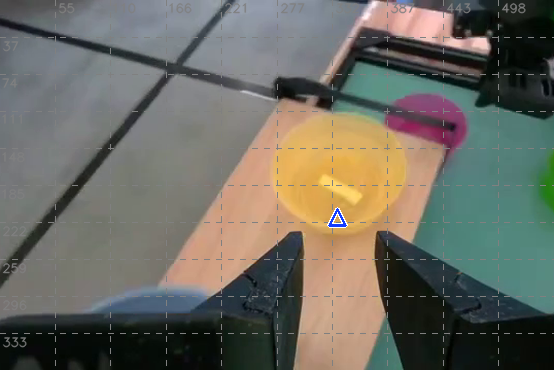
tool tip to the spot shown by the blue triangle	0.206 metres
